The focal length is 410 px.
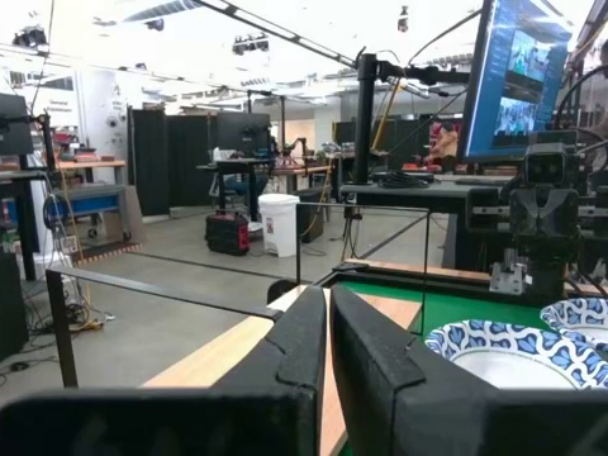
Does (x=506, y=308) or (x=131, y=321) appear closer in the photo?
(x=506, y=308)

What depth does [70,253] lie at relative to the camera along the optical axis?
3841mm

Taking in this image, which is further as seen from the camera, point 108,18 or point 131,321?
point 108,18

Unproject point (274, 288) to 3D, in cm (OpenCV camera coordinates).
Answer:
(-5.2, 10.4, 71.1)

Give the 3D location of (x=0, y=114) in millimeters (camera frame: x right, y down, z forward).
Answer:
(-2161, -808, 2827)

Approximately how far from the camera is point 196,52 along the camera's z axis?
210.31 inches

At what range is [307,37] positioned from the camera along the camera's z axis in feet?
16.823

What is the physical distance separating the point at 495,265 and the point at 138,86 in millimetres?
5600

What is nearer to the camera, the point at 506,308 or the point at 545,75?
the point at 506,308

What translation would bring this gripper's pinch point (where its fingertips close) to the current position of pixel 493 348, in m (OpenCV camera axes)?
(0.216, 0.122, 0.376)

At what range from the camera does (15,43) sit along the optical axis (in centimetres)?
458.7

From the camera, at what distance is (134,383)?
1.982m

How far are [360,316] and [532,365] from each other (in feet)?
1.542

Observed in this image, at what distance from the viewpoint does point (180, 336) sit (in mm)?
2469

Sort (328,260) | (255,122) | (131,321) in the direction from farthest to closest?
1. (255,122)
2. (328,260)
3. (131,321)

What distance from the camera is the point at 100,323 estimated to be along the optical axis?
2.662m

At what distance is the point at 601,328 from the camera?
57.8 cm

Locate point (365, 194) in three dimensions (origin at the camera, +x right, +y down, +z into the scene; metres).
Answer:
(0.180, -0.099, 1.224)

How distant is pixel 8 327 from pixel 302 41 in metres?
4.379

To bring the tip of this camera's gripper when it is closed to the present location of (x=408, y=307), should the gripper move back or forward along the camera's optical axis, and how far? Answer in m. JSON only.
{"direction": "forward", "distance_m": 0.452}

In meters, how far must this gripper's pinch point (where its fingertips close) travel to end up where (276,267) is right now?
3.610

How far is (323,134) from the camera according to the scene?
5.322 metres

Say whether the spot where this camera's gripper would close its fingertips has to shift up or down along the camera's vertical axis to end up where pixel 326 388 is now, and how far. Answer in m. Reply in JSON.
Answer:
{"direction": "down", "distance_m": 0.127}

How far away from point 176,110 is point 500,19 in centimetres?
535.2

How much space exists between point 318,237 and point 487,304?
3756 millimetres

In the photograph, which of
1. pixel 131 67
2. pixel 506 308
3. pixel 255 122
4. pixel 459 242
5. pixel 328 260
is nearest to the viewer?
pixel 506 308

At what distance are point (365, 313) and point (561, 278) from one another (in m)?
0.701
